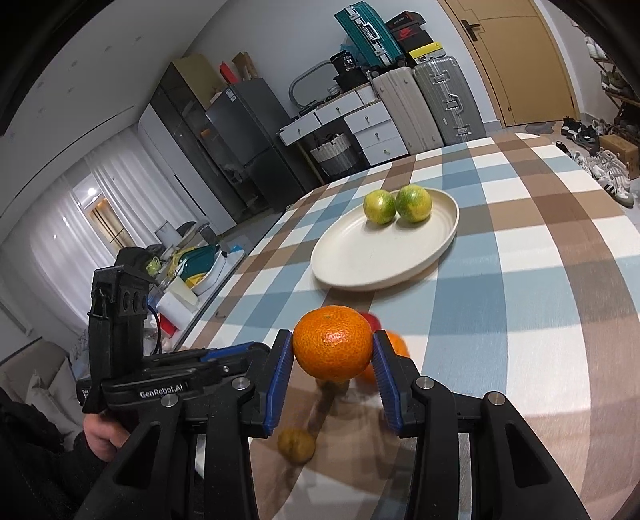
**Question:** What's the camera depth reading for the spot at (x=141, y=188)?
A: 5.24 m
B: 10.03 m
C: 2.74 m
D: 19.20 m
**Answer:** C

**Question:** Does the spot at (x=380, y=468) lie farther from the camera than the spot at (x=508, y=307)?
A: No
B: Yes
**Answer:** A

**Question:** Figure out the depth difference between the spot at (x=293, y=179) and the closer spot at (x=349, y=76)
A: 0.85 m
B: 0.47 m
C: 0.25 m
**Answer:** A

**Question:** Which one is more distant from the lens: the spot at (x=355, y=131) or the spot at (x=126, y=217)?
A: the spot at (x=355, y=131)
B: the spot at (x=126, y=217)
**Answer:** B

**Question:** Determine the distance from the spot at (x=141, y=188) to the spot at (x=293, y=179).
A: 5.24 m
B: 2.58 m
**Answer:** B

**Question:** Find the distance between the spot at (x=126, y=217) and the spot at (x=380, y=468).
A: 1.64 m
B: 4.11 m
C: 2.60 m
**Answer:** B

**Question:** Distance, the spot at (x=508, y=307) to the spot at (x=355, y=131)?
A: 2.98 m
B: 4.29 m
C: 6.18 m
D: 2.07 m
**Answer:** D

